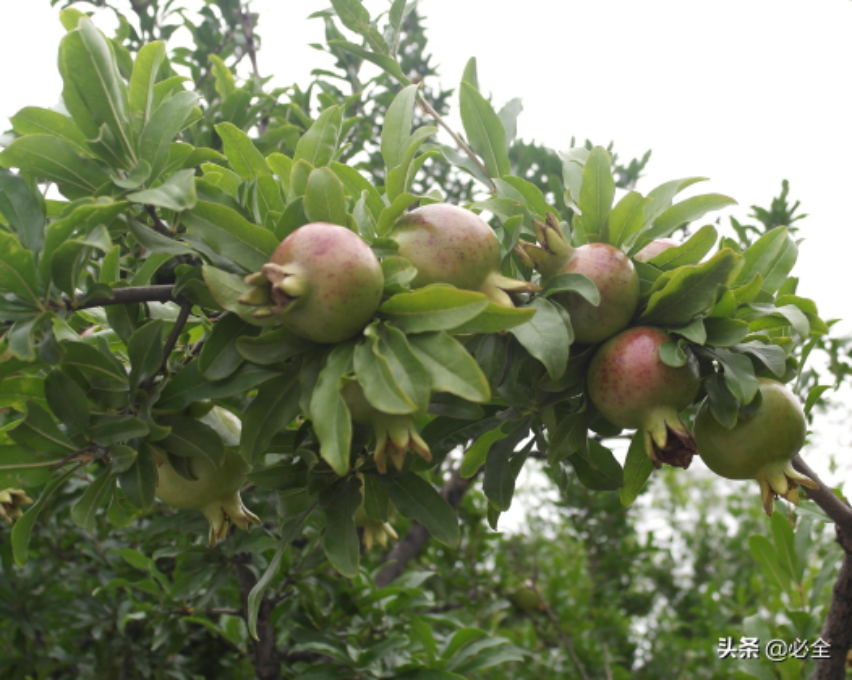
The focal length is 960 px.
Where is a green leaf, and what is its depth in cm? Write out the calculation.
Location: (97, 80)
Opposite edges: (78, 21), (130, 156)
Apparent span = √((130 − 78)² + (156 − 21)²) = 145 px
Actual span ≈ 7.6 cm
Depth = focal length × actual span / apparent span = 960 × 7.6 / 145 = 50.3 cm
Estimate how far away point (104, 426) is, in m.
0.52
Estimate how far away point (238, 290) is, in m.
0.48
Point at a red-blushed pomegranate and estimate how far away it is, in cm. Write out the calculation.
Location: (455, 251)
Opposite edges: (399, 219), (528, 292)
Apparent span = √((528 − 399)² + (292 − 219)²) = 148 px
Actual span ≈ 7.9 cm
Depth = focal length × actual span / apparent span = 960 × 7.9 / 148 = 51.2 cm
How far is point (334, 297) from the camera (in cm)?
46.6
